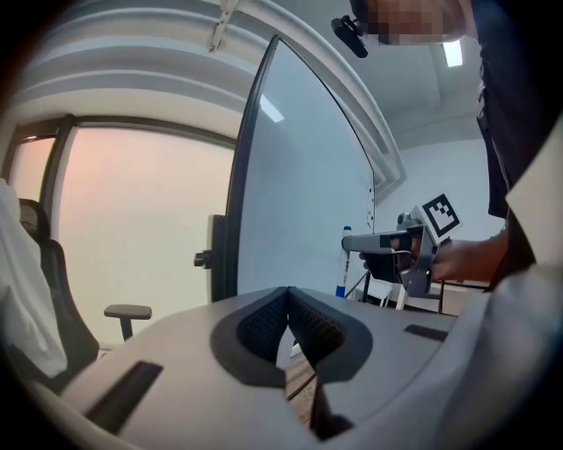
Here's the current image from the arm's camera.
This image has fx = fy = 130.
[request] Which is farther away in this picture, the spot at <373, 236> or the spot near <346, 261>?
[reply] the spot near <346, 261>
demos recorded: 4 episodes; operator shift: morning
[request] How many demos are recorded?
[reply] 4 episodes
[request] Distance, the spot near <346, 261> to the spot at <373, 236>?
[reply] 0.064 m
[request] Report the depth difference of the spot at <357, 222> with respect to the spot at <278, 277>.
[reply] 0.365 m
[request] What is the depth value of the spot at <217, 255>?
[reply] 0.154 m
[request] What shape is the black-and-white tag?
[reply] Square
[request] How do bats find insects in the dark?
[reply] Many bats use echolocation, making calls and listening for the echoes.
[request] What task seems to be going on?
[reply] Operating a hand-held gripper device
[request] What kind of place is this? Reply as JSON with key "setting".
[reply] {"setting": "indoor office or lab"}
